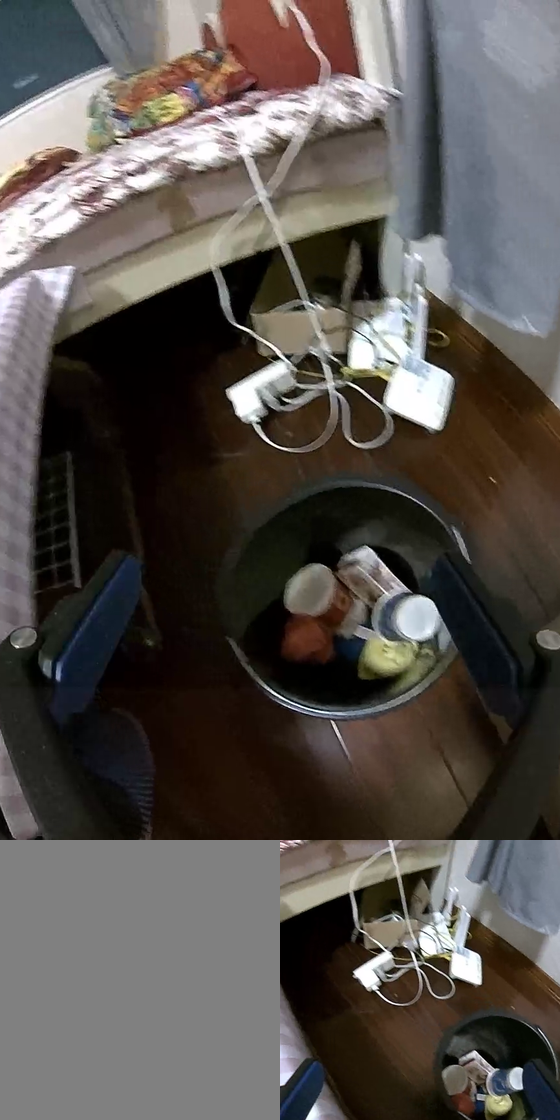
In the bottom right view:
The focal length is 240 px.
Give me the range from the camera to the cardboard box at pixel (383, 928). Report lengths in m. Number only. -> 0.819
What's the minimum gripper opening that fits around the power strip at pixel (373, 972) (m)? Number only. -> 0.083
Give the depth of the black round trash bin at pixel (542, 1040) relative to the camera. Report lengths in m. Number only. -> 0.432
